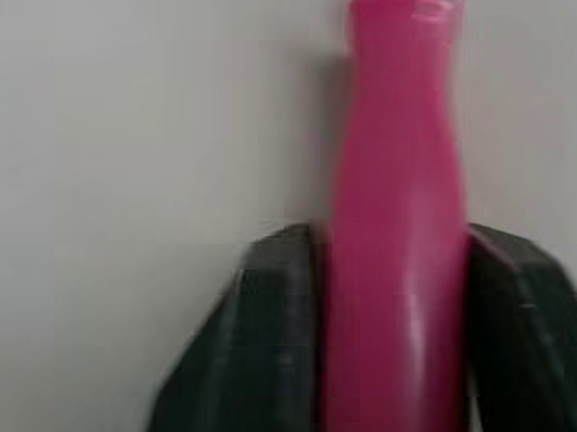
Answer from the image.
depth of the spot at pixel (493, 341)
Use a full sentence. Relative to the camera, the spot at pixel (493, 341) sits at a depth of 0.073 m.
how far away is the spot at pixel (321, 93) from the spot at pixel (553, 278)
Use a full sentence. The direct distance between the spot at pixel (553, 278) and the spot at pixel (321, 93) works out to 0.050 m.
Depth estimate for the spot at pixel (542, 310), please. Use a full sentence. The photo places the spot at pixel (542, 310) at a depth of 0.065 m.
